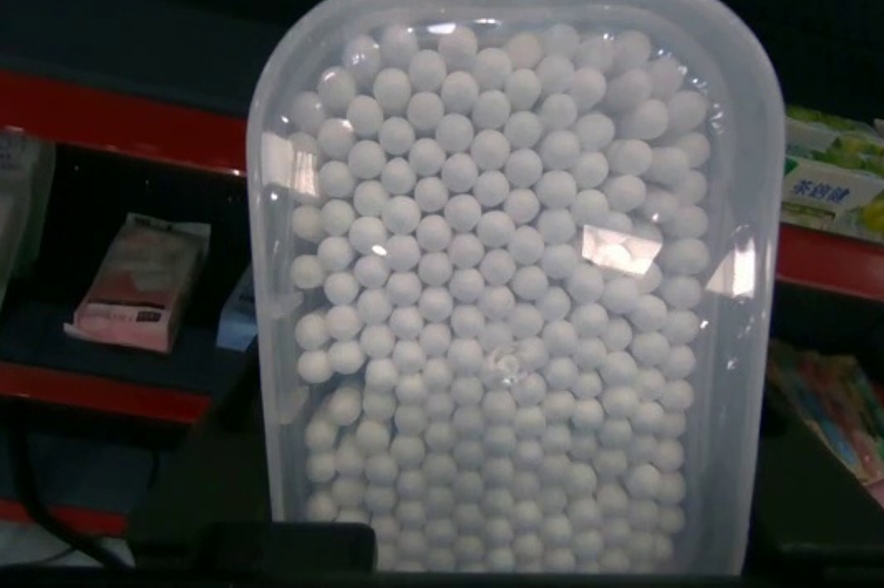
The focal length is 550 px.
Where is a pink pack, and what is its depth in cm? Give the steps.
Pixel: (130, 312)
Edges: (102, 265), (188, 298)
Size in pixels = √((188 - 102)² + (298 - 265)²) = 92 px
Actual size ≈ 12.4 cm
Depth = focal length · actual size / size in pixels = 550 · 12.4 / 92 = 74.1 cm
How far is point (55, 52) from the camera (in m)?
0.349
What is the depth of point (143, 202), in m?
0.809
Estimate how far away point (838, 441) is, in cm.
76.0
